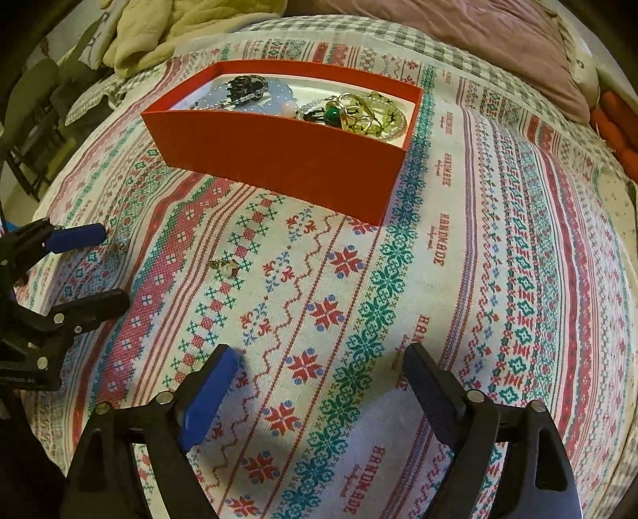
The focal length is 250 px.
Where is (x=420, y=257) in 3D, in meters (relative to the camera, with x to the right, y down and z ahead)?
(0.055, -0.013, 0.126)

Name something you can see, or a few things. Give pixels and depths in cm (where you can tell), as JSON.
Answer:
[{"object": "red box", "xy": [278, 156], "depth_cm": 11.5}, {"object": "dark chair", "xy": [28, 119]}, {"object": "green stone", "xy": [333, 115], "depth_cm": 10.9}, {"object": "mauve pillow", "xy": [458, 40]}]

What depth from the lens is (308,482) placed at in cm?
8.6

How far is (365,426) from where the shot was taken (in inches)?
3.82

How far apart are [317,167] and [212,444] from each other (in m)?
0.146

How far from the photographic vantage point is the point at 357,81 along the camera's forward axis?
0.130 metres

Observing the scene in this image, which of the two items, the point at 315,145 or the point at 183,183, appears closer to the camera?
the point at 315,145

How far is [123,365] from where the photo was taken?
102 mm

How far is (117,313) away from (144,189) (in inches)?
4.00

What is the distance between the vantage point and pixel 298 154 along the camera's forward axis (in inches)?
4.33

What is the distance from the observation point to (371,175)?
105 millimetres

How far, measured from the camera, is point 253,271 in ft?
0.412

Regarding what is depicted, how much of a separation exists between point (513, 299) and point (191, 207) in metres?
0.211

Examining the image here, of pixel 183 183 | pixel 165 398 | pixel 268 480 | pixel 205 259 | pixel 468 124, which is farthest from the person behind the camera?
pixel 468 124

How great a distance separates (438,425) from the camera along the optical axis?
0.225 ft

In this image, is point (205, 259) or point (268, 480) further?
point (205, 259)

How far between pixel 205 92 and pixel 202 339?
192 millimetres

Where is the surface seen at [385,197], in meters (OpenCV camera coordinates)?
(0.032, -0.041, 0.113)
